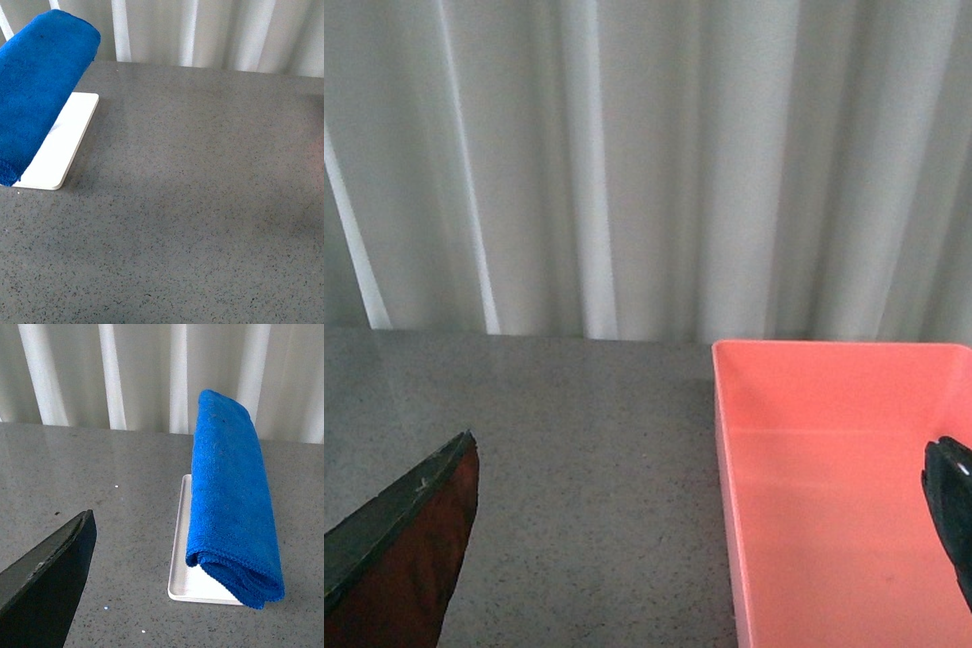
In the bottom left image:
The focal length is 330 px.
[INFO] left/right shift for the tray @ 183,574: Left by 0.023 metres
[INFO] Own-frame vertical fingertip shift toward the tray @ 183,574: Down
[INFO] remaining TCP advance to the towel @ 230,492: 0.198 metres
